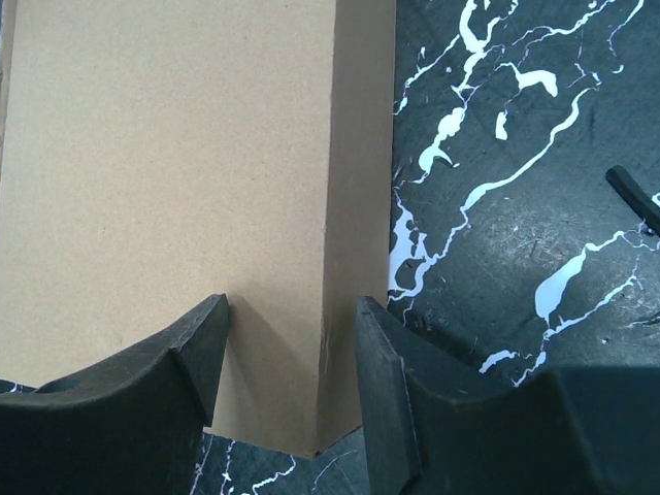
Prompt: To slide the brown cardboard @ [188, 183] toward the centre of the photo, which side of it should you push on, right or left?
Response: left

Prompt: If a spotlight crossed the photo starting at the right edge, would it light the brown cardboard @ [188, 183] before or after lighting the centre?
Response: after

